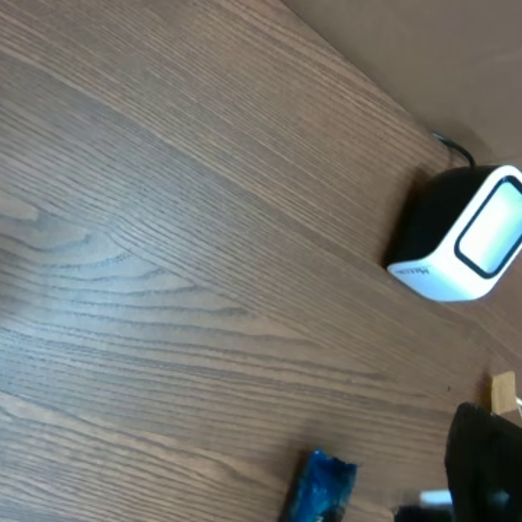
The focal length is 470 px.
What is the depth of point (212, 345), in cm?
38.6
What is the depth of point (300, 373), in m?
0.428
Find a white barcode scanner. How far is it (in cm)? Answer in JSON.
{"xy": [474, 215], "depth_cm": 41.2}
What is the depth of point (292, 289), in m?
0.421
